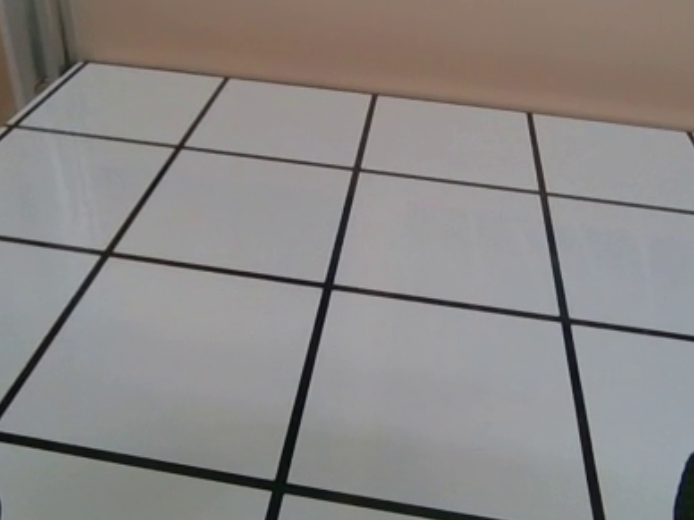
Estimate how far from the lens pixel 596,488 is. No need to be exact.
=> About 24 centimetres from the camera.
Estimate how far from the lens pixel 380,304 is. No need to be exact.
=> About 30 centimetres from the camera.
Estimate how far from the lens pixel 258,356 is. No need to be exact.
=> About 27 centimetres from the camera.
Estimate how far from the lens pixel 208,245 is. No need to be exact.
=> About 32 centimetres from the camera.
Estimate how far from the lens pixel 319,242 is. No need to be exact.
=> About 33 centimetres from the camera.
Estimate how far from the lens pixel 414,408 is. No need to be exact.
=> About 26 centimetres from the camera.
